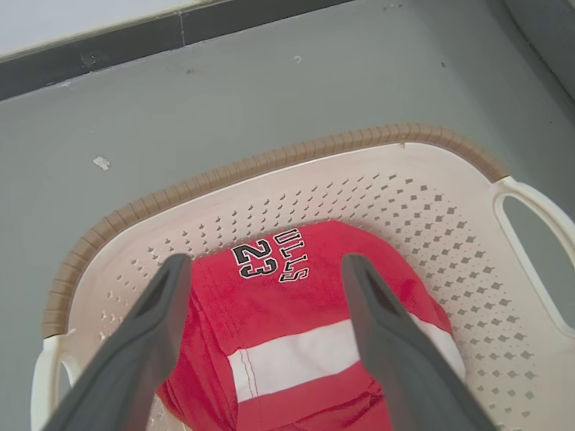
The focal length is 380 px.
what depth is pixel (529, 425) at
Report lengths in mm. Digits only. 240
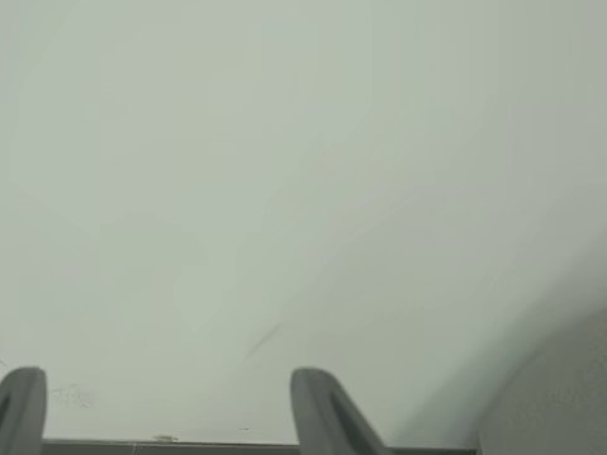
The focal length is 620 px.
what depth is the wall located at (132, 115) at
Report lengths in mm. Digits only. 436
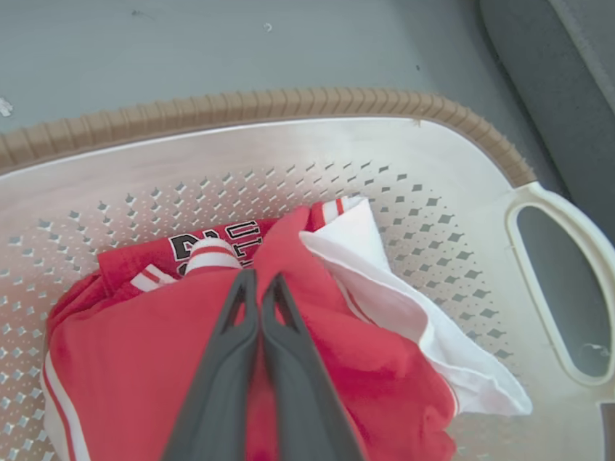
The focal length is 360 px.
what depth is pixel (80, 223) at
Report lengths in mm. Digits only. 157
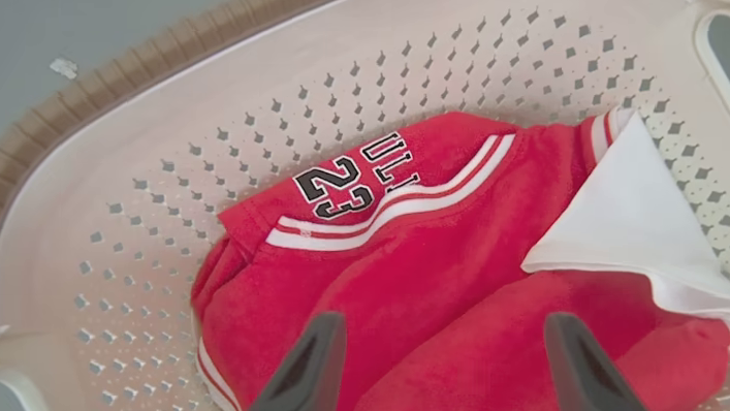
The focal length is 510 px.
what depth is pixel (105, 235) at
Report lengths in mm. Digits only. 210
